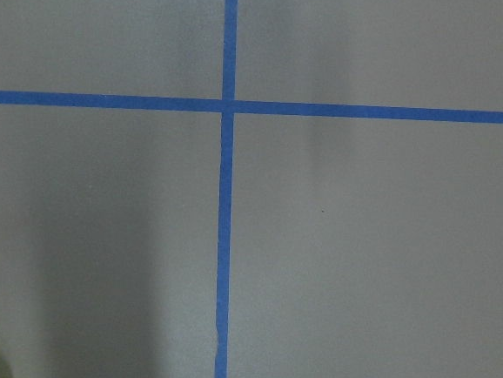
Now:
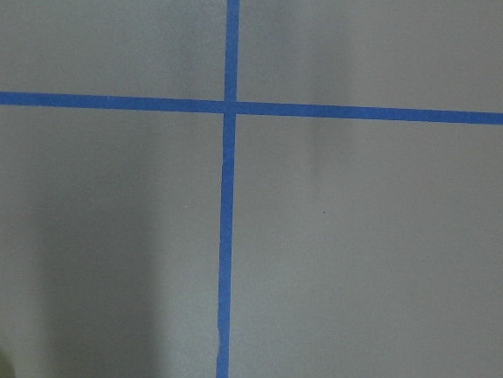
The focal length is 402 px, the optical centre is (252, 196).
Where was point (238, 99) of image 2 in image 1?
[236, 98]
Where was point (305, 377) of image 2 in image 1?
[304, 377]
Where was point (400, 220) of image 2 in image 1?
[400, 220]
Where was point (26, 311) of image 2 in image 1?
[24, 311]
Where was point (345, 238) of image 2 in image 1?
[344, 237]
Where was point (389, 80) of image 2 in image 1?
[388, 79]
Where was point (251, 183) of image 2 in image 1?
[250, 182]
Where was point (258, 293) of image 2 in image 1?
[257, 292]
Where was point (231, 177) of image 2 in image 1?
[229, 176]
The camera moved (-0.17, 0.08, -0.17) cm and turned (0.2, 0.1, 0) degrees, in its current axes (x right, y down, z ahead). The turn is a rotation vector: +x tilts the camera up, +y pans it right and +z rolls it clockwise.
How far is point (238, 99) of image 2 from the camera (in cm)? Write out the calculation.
Same point in image 1: (236, 98)
Lens distortion: small
With the camera's turn undone = (236, 98) rotated by (-0.2, -0.1, 0) degrees = (235, 99)
Disparity in x = 235 − 238 = -3 px, too small to triangulate
Depth by eye ≈ 32.8 cm
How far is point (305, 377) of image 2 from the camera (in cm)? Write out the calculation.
Same point in image 1: (304, 377)
Lens distortion: small
With the camera's turn undone = (304, 377) rotated by (-0.2, -0.1, 0) degrees = (303, 379)
Disparity in x = 303 − 305 = -2 px, too small to triangulate
Depth by eye ≈ 34.3 cm
